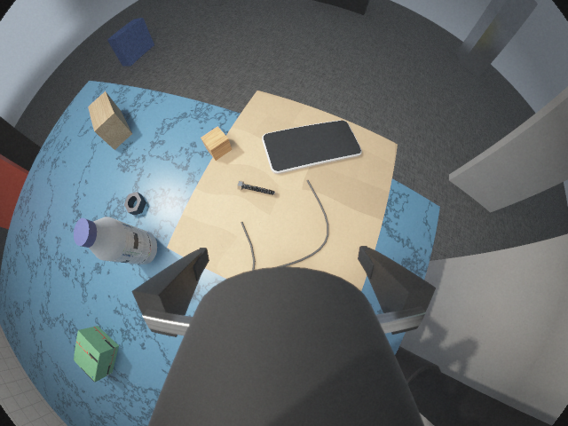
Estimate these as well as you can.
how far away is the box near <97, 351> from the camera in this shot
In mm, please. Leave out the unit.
182
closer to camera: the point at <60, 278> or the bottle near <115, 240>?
bottle near <115, 240>
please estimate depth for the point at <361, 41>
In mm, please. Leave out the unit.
1411
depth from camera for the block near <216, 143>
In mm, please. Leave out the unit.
295
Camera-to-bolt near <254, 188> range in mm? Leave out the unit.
304
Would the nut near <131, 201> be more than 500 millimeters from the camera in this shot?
no
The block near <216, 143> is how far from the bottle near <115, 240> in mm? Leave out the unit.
195
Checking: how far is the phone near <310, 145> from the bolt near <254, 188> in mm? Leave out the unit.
114
